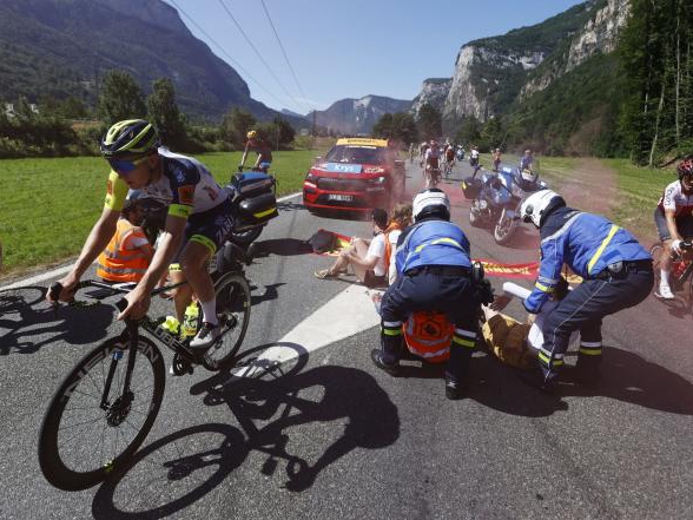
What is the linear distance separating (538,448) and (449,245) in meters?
1.62

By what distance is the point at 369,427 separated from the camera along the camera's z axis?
2.86 meters

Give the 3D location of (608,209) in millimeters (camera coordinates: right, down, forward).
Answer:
(8927, -1730, 13183)

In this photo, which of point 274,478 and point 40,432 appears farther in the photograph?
point 274,478

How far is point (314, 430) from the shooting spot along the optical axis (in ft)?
9.17

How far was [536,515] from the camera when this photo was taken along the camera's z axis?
225 cm

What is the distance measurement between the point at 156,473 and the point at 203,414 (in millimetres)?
544

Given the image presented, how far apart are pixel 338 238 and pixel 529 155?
7.95m

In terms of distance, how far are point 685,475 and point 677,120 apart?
42.2m

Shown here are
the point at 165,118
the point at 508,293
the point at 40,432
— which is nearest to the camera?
the point at 40,432

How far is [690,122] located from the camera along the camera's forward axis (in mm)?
33035

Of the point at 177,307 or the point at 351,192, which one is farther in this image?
the point at 351,192

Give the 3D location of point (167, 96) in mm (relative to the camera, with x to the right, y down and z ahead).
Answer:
(-20063, -18369, 42114)

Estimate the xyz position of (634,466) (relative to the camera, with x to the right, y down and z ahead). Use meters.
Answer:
(1.97, 1.41, 2.65)

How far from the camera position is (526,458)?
8.73 feet

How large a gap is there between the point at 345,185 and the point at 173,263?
6534 mm

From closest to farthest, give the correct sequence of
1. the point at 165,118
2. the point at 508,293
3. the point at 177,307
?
the point at 177,307 → the point at 508,293 → the point at 165,118

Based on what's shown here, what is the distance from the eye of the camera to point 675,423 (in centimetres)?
307

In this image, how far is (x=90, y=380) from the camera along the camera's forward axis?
226cm

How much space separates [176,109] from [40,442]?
4779 centimetres

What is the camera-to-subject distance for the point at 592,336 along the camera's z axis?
3.44m

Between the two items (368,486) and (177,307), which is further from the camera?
(177,307)

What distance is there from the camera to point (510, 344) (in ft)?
12.4
